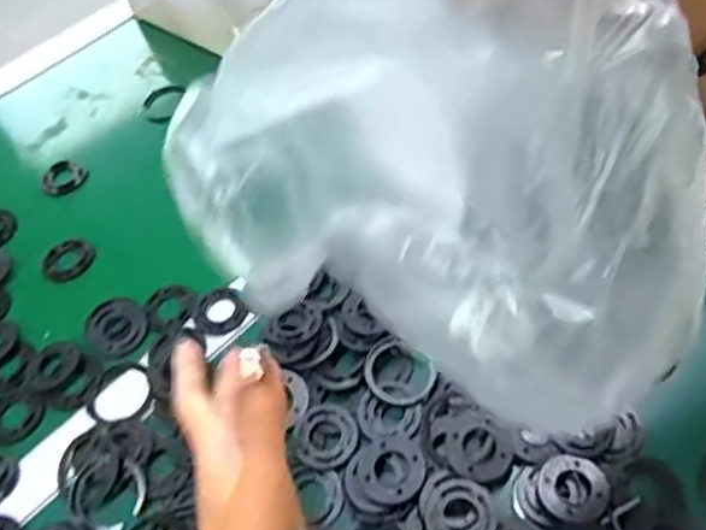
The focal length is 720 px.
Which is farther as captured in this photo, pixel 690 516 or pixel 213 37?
pixel 213 37

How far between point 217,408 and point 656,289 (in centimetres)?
22.9

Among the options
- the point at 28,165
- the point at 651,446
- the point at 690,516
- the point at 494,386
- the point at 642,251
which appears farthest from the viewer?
the point at 28,165

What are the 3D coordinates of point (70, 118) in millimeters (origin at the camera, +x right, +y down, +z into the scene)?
(-292, -153, 767)

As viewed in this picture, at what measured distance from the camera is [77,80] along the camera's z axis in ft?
2.657

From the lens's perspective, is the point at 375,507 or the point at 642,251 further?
the point at 375,507

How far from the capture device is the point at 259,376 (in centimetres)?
32.4

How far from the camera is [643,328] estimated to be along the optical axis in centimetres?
27.7

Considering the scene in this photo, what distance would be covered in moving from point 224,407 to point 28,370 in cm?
26.9

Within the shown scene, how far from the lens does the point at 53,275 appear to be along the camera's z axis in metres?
0.640

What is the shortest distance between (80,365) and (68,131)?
0.291 meters

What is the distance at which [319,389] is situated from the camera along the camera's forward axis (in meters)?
0.522

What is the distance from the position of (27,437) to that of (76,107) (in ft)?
1.229

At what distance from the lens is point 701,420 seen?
1.667 feet

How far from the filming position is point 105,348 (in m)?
0.578

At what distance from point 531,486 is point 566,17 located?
1.102 ft

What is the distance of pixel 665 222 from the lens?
26.3cm

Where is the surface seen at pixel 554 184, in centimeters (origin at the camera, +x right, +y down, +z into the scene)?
(7.7, -3.0, 26.5)

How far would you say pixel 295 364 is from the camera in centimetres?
53.1

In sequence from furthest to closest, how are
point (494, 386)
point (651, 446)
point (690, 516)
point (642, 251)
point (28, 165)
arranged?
point (28, 165)
point (651, 446)
point (690, 516)
point (494, 386)
point (642, 251)

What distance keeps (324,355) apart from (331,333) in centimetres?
2.1

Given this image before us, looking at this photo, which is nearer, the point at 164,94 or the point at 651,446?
the point at 651,446

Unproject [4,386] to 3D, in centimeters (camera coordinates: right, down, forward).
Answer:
(-26.4, 9.1, 57.8)
